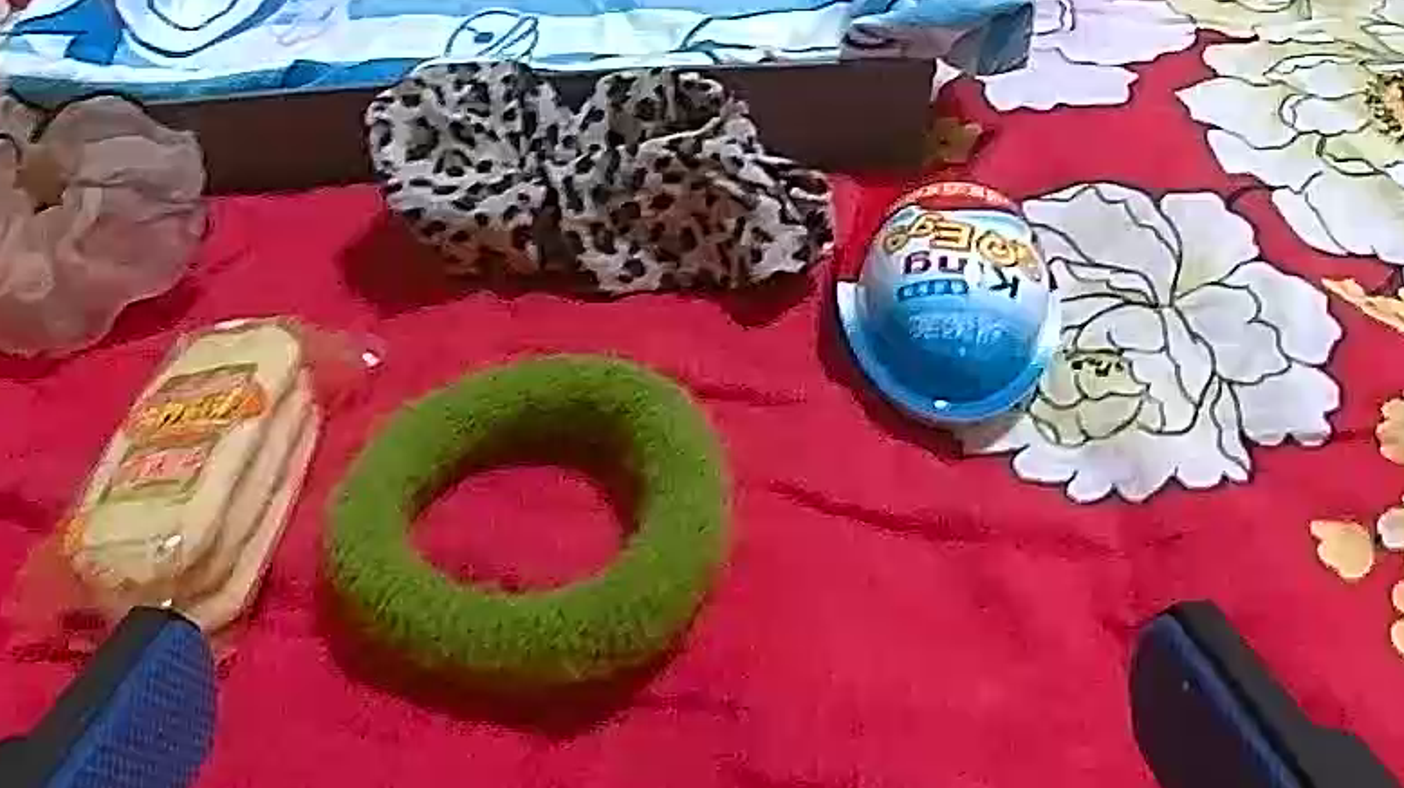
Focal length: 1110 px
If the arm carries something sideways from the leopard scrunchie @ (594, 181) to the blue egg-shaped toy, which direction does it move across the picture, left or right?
right

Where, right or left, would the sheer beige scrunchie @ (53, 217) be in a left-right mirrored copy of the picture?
right

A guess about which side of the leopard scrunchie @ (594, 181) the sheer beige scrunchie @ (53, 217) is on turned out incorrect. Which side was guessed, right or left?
right

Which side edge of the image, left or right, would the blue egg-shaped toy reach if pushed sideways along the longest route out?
left

